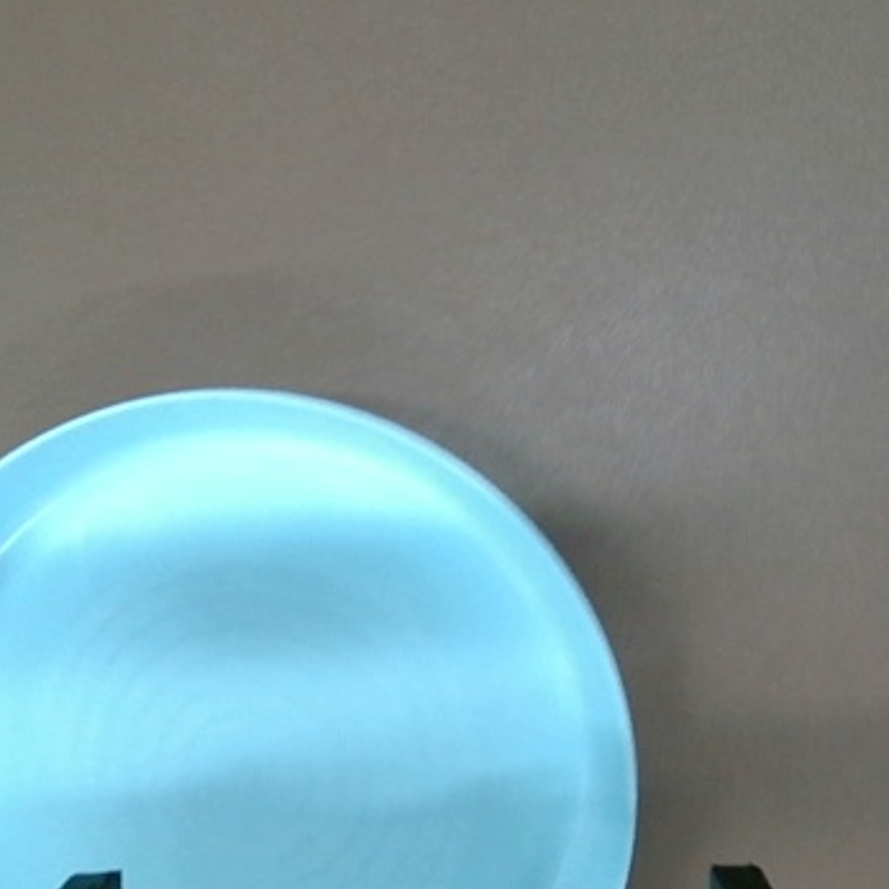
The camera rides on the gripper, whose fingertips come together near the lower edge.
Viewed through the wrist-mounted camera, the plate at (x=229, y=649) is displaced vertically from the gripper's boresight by 0.02m up.
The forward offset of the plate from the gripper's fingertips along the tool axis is 0.08m.
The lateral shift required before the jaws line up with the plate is 0.05m left.
